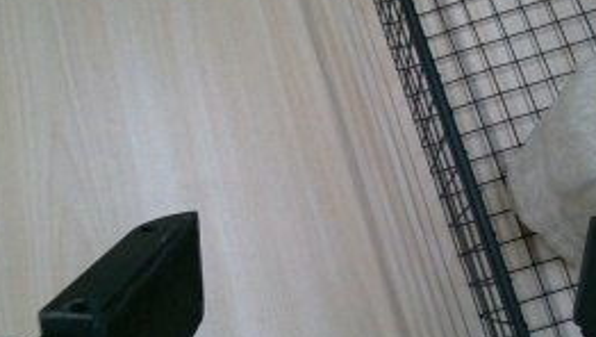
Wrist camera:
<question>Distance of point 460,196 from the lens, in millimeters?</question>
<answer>220 mm</answer>
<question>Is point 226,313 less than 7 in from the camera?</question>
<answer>nope</answer>
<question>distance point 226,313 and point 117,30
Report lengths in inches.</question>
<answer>6.2 in</answer>
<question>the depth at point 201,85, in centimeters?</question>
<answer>25.6 cm</answer>
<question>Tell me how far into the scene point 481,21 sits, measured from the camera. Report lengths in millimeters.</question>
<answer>240 mm</answer>
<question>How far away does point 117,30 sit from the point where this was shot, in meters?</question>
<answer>0.272 m</answer>
